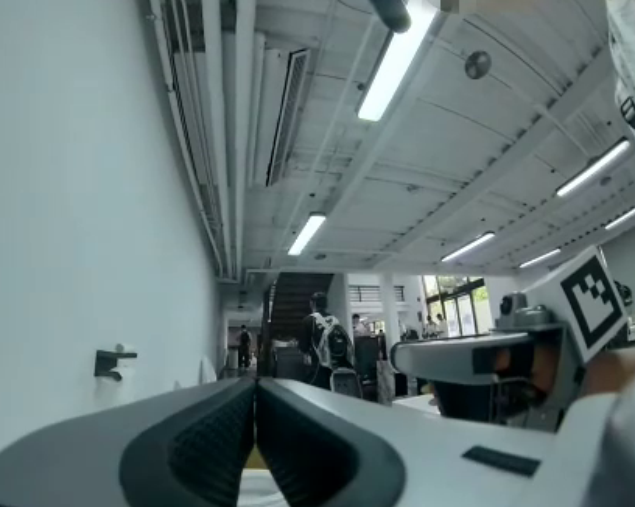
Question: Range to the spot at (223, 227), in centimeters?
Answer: About 247 cm

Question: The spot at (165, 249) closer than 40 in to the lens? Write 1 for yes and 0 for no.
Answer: 0

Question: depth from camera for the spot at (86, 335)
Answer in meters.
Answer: About 0.48 m

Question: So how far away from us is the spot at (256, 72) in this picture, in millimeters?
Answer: About 1113 mm

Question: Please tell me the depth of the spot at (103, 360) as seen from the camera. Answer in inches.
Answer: About 20 in

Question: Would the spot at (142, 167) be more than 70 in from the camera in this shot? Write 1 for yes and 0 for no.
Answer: 0

